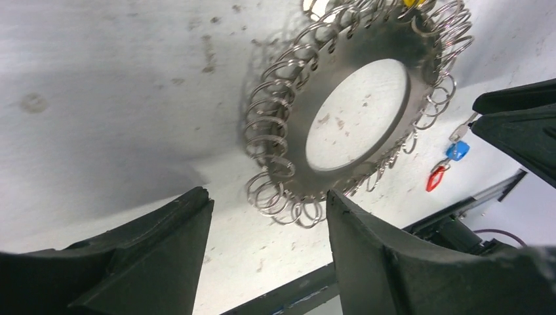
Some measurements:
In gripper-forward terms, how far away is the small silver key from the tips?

approx. 13.0 centimeters

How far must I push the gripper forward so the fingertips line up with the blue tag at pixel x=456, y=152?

approx. 12.9 centimeters

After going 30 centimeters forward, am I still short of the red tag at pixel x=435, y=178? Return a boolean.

false

